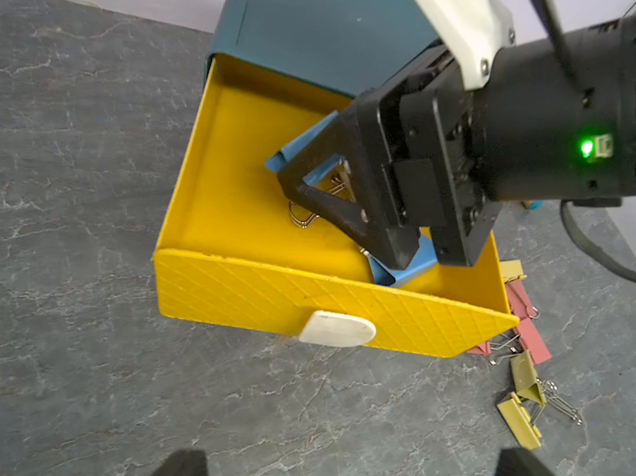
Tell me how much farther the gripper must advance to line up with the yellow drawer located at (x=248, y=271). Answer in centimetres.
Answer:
8.4
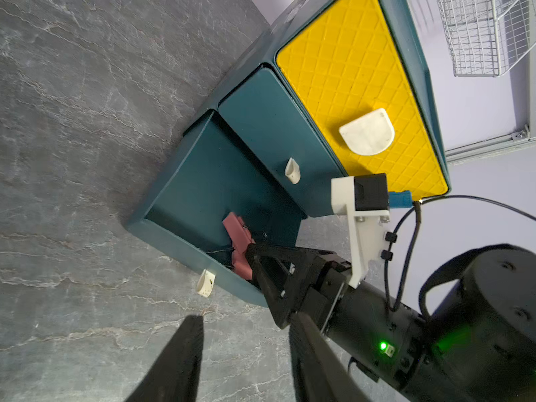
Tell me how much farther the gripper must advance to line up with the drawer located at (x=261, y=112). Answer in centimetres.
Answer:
15.7
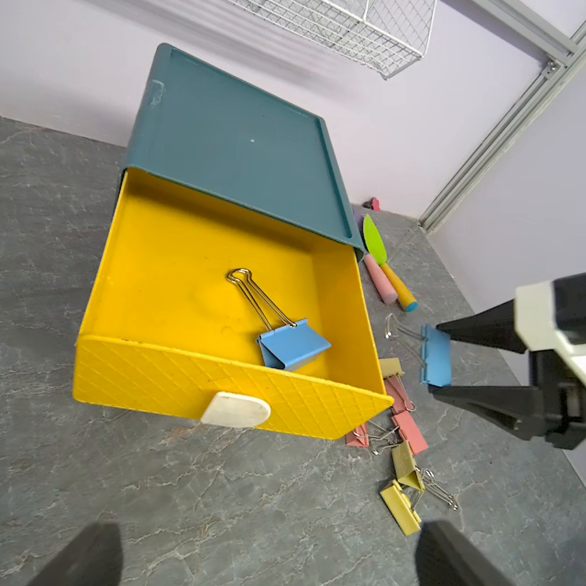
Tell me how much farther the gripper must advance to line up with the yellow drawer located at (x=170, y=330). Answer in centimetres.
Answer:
16.9
